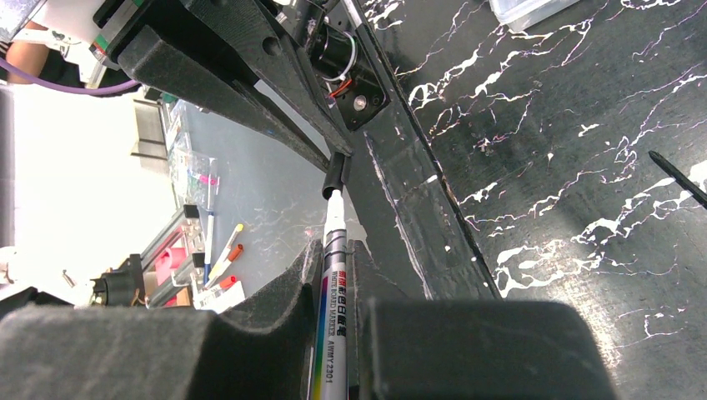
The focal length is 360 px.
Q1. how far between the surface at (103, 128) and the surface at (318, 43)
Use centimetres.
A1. It's about 246.1 cm.

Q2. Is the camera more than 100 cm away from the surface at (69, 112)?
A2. Yes

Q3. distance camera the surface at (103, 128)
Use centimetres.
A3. About 229.1 cm.

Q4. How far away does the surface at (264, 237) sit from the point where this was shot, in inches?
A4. 23.3 in or so.

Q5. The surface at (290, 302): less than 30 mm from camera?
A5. No

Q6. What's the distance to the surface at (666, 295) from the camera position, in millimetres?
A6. Roughly 263 mm.

